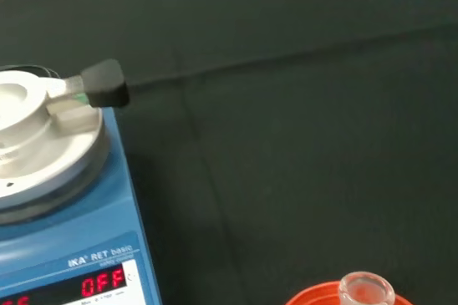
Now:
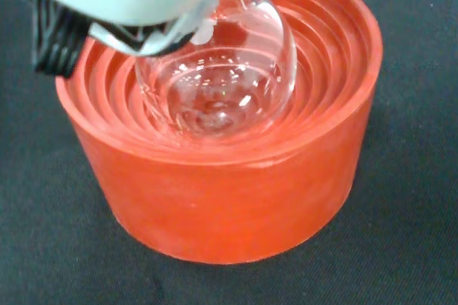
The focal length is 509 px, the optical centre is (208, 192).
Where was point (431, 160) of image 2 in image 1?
out of view
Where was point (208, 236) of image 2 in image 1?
out of view
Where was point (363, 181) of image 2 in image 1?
out of view
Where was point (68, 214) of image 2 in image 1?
out of view
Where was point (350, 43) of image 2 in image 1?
out of view
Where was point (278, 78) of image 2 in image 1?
out of view
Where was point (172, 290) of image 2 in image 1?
out of view
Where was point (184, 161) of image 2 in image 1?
out of view
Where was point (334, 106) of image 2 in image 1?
out of view
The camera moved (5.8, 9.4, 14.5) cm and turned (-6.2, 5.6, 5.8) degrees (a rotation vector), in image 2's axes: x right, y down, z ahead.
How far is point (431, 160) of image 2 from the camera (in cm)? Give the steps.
In image 1: out of view, so can't triangulate
Estimated depth ≈ 18.2 cm
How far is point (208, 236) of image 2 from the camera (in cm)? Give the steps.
In image 1: out of view, so can't triangulate
Estimated depth ≈ 15.0 cm
